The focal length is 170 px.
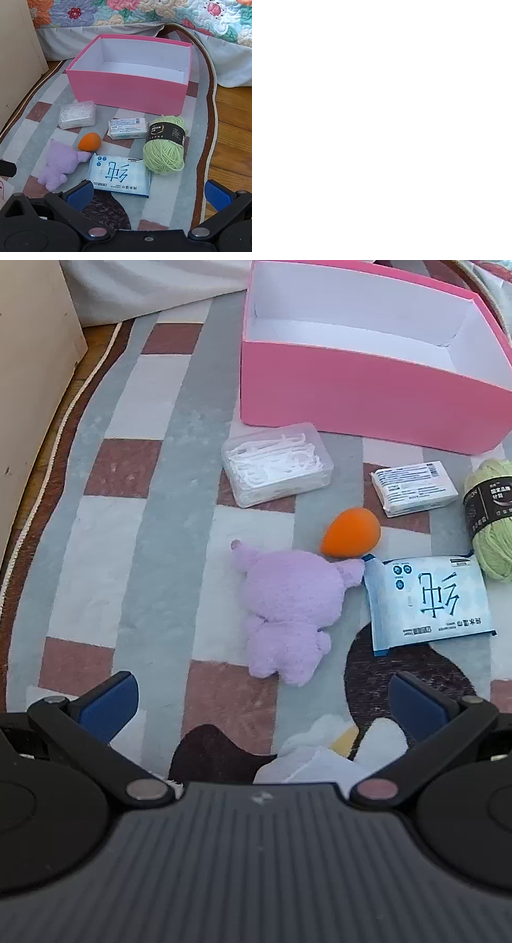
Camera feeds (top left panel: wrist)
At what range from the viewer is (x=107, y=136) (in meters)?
0.399

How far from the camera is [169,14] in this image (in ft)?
1.411

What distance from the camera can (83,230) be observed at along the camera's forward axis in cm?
5.6

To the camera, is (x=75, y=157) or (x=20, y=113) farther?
(x=20, y=113)

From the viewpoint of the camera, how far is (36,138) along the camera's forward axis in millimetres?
413

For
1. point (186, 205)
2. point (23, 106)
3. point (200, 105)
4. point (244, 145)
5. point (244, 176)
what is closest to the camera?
point (186, 205)

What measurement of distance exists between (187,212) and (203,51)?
1.426ft

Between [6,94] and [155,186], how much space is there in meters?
0.491

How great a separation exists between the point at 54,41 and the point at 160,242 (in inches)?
26.92

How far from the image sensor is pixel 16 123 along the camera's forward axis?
1.490 feet

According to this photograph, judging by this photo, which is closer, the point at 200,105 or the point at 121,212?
the point at 121,212

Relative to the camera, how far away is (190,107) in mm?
434

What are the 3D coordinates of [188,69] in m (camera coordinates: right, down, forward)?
(0.145, -0.139, 0.384)

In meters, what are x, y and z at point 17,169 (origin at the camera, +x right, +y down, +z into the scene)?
(-0.272, 0.097, 0.364)

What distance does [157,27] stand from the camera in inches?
20.48

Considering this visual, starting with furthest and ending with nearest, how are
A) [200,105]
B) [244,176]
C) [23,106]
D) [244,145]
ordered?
[23,106] → [200,105] → [244,145] → [244,176]

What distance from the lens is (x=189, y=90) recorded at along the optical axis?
47.4 centimetres

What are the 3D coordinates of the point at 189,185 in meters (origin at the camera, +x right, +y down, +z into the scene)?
(0.119, 0.112, 0.303)

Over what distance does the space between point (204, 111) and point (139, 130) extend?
0.619 feet

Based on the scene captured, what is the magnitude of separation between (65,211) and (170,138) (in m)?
0.248

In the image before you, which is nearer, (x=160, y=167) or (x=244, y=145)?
(x=160, y=167)

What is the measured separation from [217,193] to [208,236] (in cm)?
5.8

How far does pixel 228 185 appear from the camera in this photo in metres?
0.309
